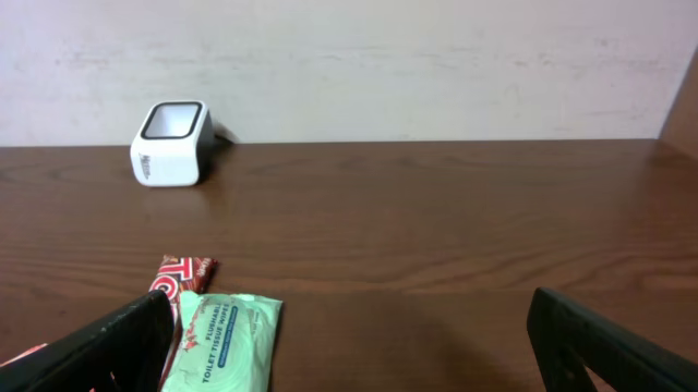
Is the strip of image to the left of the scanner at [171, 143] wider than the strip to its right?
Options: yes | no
no
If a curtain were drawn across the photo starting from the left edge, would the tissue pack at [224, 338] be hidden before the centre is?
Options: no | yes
yes
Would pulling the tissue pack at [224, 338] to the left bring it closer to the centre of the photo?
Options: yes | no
no
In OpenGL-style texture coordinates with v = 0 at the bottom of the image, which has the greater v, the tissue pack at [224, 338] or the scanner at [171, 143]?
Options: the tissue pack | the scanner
the scanner
